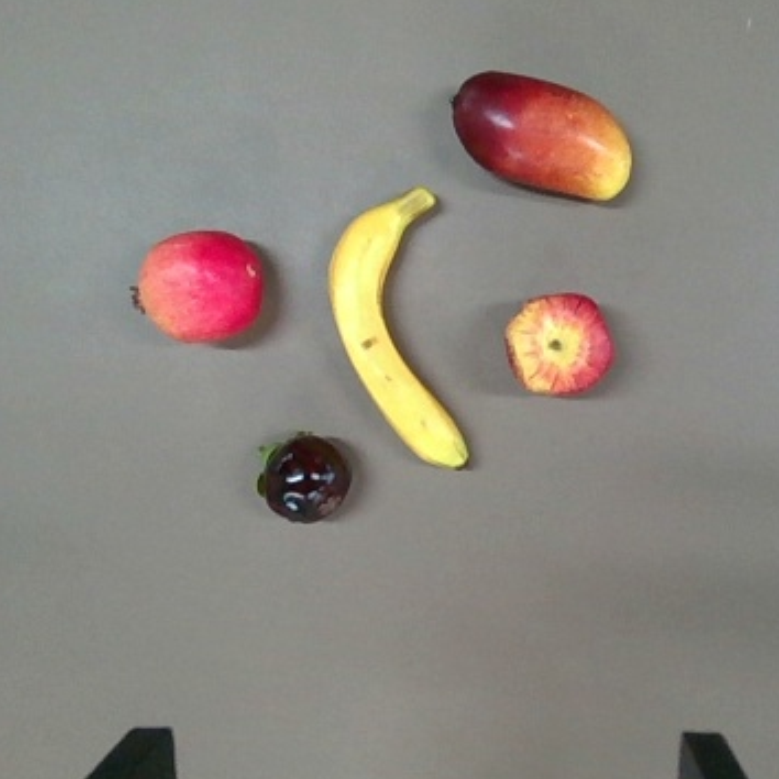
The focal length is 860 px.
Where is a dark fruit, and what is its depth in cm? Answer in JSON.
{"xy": [304, 483], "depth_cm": 57.3}
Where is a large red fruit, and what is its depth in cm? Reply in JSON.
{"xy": [201, 278], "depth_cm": 53.7}
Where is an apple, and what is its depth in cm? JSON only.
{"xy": [557, 339], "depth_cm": 53.9}
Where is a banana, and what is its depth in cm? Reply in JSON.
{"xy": [364, 256], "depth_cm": 55.9}
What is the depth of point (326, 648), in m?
0.64
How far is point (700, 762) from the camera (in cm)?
13.8
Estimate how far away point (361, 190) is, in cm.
59.1
